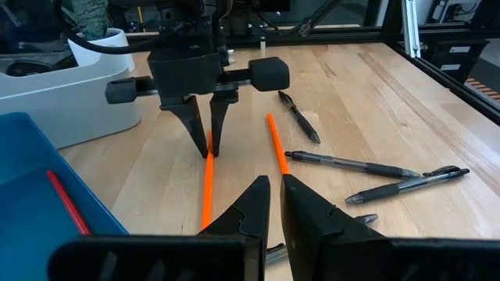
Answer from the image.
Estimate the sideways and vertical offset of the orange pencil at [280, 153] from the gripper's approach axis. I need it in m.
right by 0.021 m, down by 0.056 m
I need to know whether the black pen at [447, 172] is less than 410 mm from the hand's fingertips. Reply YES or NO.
YES
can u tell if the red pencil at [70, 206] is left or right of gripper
left
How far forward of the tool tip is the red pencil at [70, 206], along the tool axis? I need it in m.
roughly 0.106 m
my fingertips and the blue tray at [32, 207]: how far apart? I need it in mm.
roughly 269 mm
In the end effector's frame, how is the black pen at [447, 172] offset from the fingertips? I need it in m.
right by 0.189 m, down by 0.061 m, forward by 0.135 m
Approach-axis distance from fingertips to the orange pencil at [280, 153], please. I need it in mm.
roughly 176 mm
